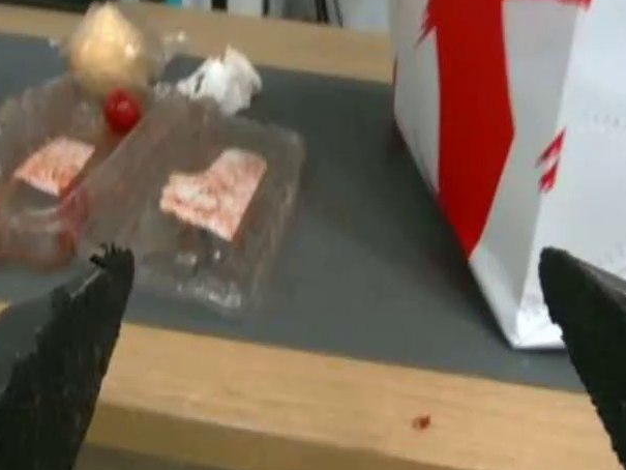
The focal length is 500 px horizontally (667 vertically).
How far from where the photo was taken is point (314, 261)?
320mm

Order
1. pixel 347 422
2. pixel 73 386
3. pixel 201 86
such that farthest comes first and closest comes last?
pixel 201 86 → pixel 347 422 → pixel 73 386

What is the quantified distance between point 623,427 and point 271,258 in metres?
0.236

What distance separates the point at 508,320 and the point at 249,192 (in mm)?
185

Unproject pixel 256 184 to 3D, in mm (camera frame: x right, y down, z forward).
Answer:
(-42, -28, 371)

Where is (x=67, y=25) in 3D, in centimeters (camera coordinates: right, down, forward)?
(-32.8, -21.0, 67.2)

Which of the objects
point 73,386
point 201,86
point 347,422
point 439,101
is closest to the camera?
point 73,386

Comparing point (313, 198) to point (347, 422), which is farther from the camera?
point (313, 198)

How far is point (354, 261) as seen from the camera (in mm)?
324

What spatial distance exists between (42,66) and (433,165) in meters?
0.432

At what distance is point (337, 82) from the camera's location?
0.581m

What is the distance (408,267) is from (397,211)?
0.191ft

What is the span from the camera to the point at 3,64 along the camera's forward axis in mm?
530

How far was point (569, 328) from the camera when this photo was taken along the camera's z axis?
11.5 cm

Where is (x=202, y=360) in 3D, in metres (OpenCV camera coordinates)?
(-0.055, 0.047, 0.247)

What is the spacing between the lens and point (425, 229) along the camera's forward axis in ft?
1.181

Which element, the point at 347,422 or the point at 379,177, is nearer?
the point at 347,422

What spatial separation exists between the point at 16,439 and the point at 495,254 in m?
0.242

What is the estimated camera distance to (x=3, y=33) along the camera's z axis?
0.606 m

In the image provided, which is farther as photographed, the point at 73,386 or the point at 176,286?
the point at 176,286

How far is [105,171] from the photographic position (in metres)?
0.333

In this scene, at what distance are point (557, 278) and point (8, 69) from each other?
22.32 inches

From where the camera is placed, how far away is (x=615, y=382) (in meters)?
0.099
